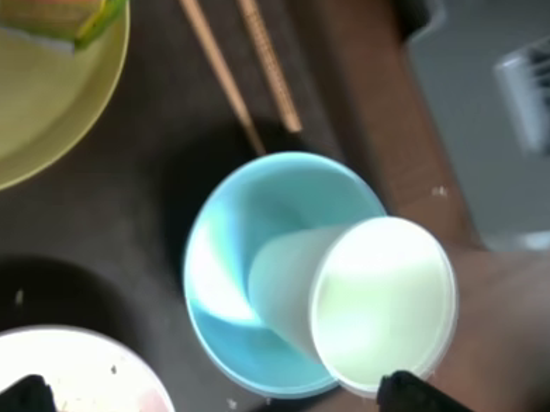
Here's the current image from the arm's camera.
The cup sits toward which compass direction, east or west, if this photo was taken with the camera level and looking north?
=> east
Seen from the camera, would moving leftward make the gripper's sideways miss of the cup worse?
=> yes
